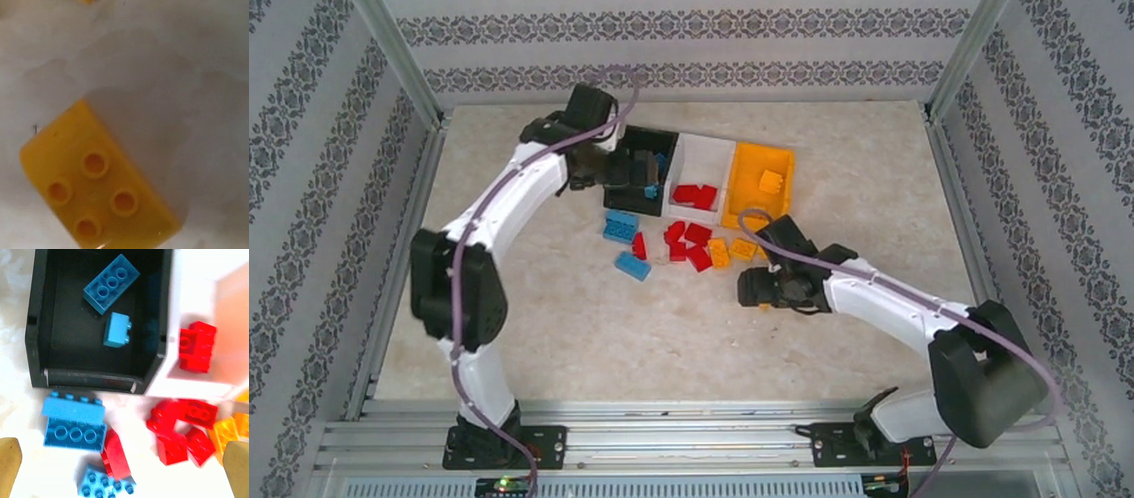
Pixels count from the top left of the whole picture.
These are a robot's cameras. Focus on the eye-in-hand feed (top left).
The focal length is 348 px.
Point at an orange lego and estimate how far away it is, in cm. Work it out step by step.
Position in the image: (99, 198)
Edge pixels: (60, 219), (132, 163)
Size in the image = √((132 - 60)² + (219 - 163)²) = 91 px
Real size ≈ 3.2 cm
Depth = focal length · real size / size in the image = 348 · 3.2 / 91 = 12.2 cm
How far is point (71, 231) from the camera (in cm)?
12.1
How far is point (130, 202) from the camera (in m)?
0.116
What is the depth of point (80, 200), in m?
0.119
